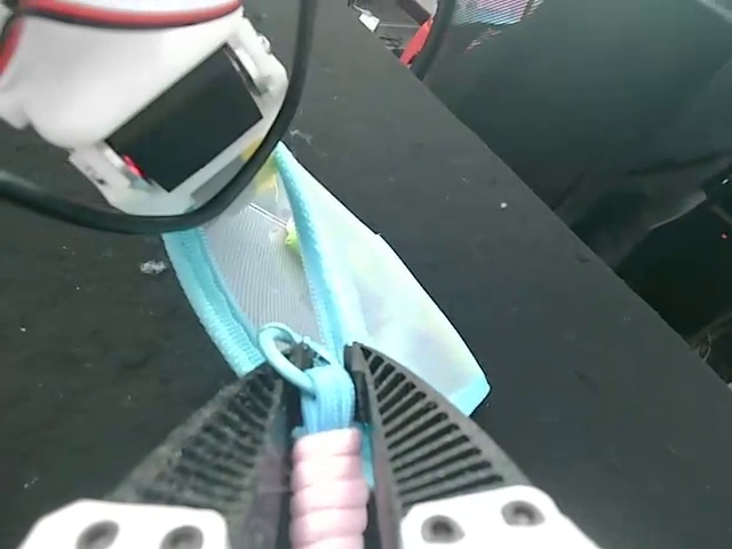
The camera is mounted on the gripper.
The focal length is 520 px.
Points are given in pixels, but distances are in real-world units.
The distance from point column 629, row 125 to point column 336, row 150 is 44.0 centimetres.
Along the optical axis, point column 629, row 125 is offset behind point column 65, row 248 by 37.7 centimetres.
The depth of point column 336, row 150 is 42.1 centimetres.
